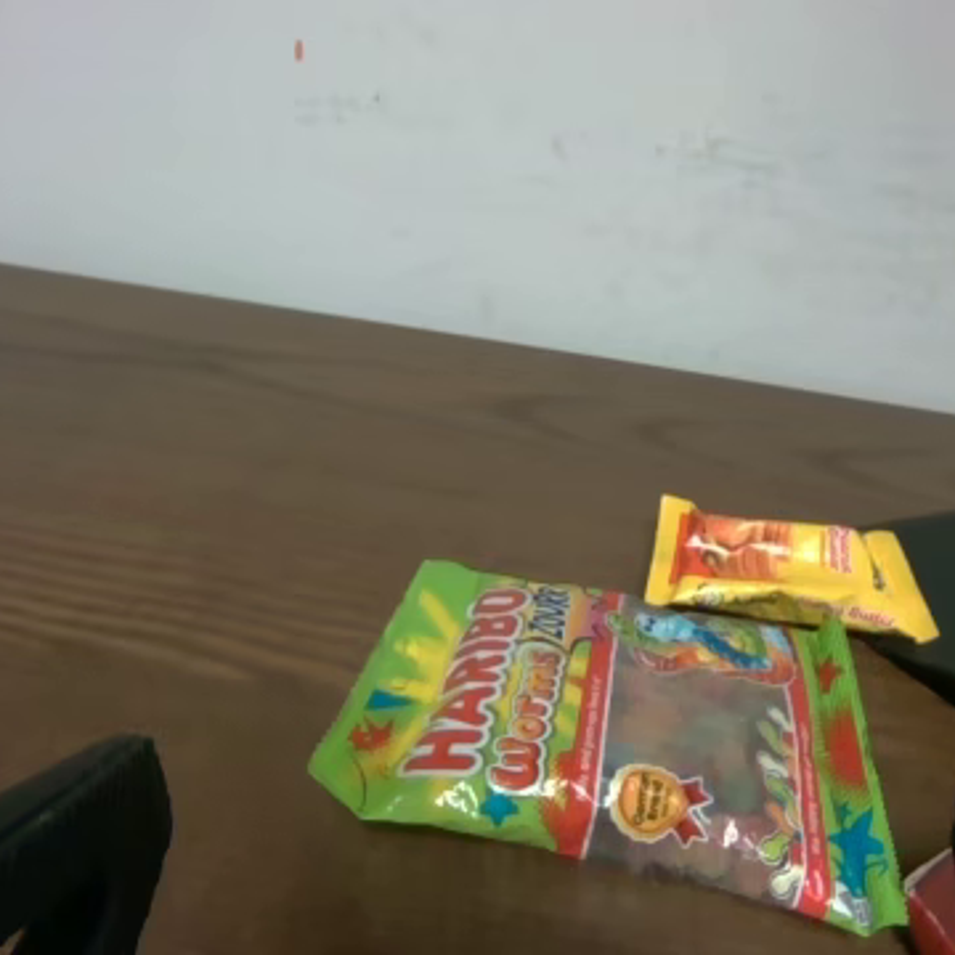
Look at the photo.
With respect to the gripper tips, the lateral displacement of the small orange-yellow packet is 99 mm to the right.
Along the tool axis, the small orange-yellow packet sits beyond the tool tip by 251 mm.
